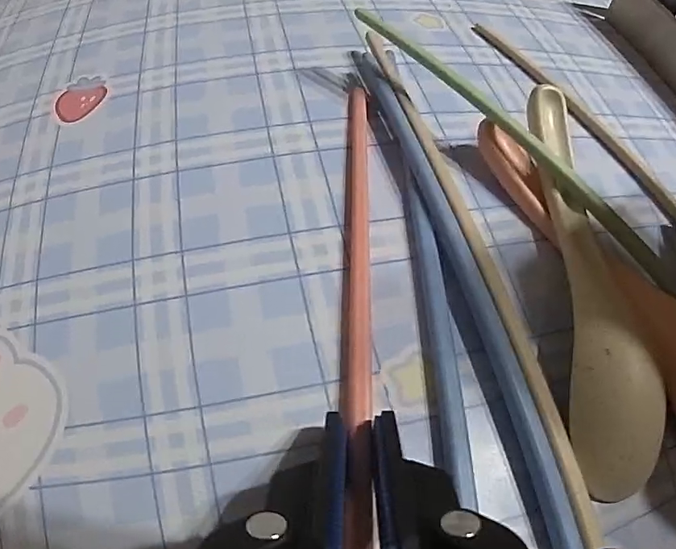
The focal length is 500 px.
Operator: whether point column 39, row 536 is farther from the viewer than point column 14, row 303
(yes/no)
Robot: no
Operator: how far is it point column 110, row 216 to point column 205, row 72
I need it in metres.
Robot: 0.081 metres
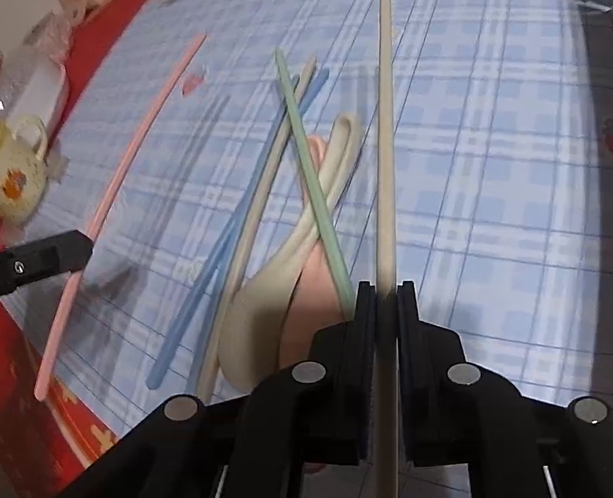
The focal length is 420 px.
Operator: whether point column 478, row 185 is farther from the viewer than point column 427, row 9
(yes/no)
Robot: no
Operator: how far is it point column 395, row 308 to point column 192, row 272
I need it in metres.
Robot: 0.154 metres
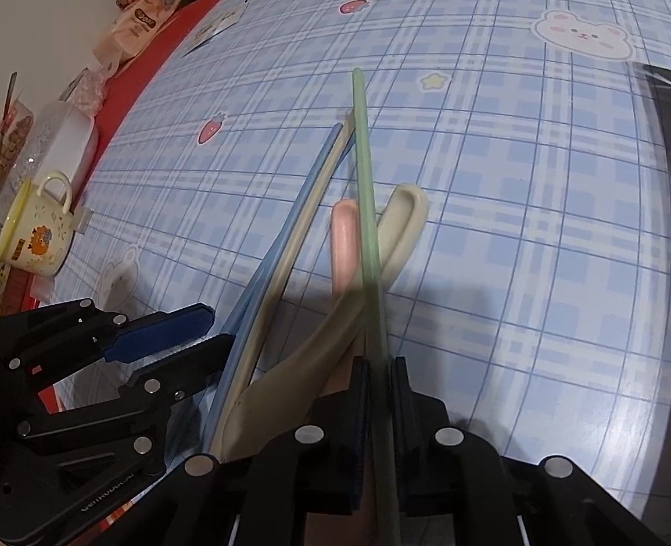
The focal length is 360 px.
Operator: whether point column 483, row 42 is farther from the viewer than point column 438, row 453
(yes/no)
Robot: yes
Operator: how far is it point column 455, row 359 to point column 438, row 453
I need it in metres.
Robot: 0.056 metres
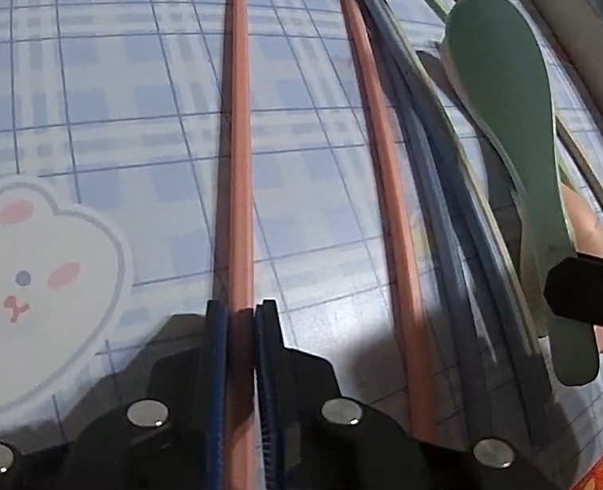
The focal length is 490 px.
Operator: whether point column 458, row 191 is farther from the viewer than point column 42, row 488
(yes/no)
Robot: yes
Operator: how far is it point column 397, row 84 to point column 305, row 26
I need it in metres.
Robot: 0.045 metres
